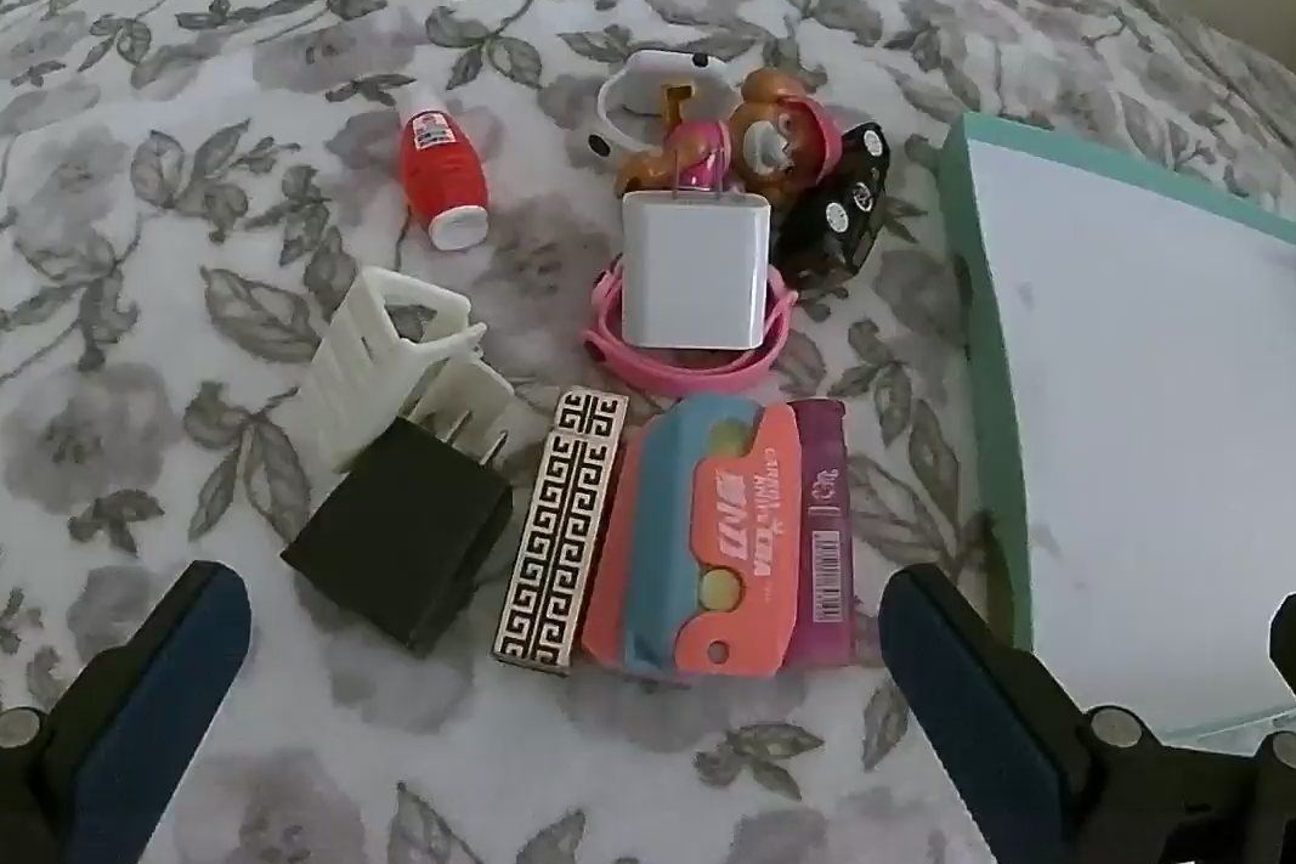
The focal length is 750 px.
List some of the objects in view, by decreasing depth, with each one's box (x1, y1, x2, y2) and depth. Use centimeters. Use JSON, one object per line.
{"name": "small red bottle", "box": [398, 81, 488, 252], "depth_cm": 24.1}
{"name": "brown toy bear", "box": [617, 68, 839, 209], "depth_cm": 22.3}
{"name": "white charger", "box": [621, 191, 770, 351], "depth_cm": 20.2}
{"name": "black patterned rectangular box", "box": [492, 388, 628, 673], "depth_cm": 18.4}
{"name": "white plastic holder", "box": [298, 266, 486, 471], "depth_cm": 18.3}
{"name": "purple packet", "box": [785, 399, 855, 670], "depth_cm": 18.1}
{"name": "black power adapter", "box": [283, 419, 511, 655], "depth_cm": 17.7}
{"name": "orange and blue box", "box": [582, 394, 802, 678], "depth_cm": 16.2}

